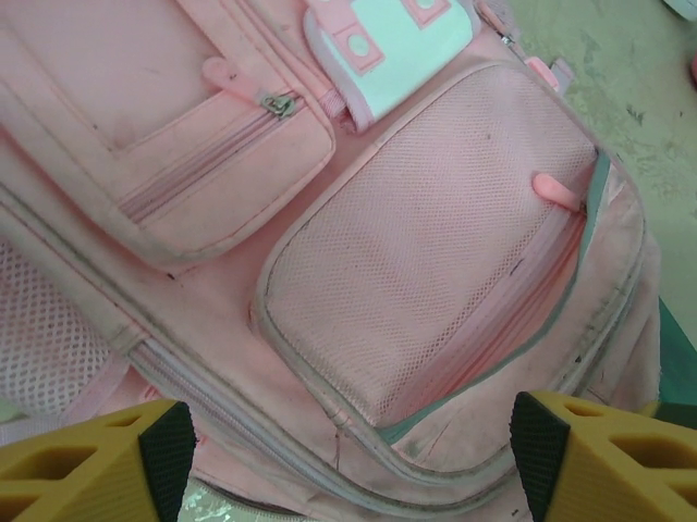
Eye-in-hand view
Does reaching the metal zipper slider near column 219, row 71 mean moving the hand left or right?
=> left
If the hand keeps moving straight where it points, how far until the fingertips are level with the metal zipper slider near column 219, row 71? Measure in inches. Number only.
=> 5.5
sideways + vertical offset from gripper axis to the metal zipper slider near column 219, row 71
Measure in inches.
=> left 2.3; up 2.5
